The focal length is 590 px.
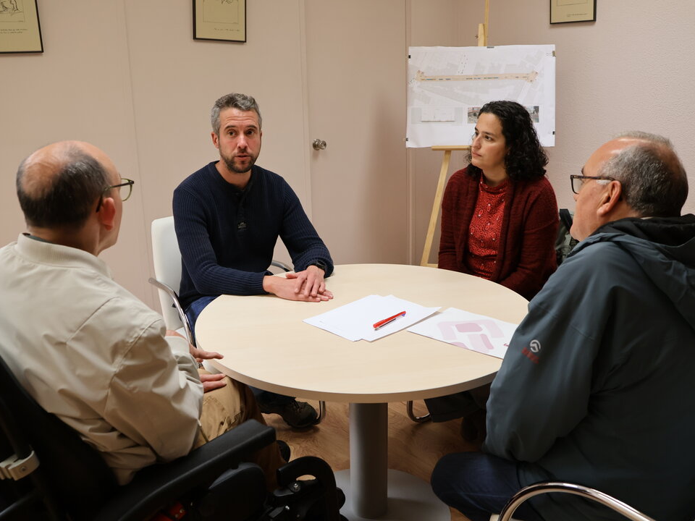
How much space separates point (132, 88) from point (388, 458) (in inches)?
89.9

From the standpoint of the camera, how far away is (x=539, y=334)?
1.20 meters

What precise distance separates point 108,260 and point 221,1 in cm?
157

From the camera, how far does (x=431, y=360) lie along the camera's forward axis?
1.51m

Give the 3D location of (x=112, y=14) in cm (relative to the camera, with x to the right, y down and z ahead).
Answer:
(-120, -126, 299)

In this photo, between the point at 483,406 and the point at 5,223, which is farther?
the point at 5,223

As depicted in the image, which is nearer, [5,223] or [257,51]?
[5,223]

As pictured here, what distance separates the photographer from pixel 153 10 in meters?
3.10

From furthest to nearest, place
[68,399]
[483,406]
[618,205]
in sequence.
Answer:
1. [483,406]
2. [618,205]
3. [68,399]

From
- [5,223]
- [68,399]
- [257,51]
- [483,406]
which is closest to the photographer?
[68,399]

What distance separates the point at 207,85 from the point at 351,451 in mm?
2287

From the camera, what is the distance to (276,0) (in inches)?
137

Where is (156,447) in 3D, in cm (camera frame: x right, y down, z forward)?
(-36, 36, 111)

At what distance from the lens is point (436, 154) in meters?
4.30

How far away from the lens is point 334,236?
405 centimetres

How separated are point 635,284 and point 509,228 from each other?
4.42 ft

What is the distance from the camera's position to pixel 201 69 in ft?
10.8

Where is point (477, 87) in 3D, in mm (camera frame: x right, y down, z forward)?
(754, -1002, 3426)

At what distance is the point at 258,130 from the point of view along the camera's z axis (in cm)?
246

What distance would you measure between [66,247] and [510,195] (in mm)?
1855

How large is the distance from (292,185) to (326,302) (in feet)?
6.32

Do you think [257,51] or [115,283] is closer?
[115,283]

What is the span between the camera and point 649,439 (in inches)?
46.1
